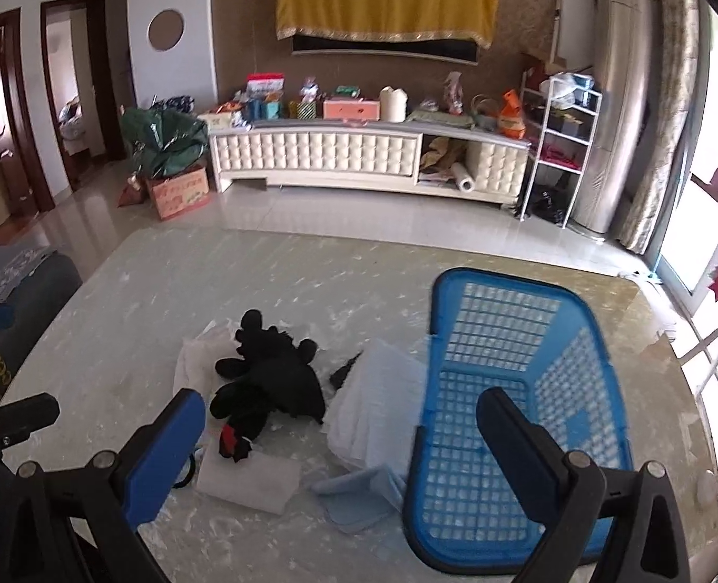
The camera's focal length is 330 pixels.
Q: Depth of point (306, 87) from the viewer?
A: roughly 1.31 m
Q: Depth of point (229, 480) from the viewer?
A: roughly 0.26 m
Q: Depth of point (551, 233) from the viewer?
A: roughly 1.50 m
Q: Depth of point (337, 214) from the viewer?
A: roughly 1.47 m
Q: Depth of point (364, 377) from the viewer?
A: roughly 0.29 m
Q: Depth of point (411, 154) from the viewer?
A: roughly 1.47 m
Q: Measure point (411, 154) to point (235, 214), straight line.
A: roughly 0.91 m
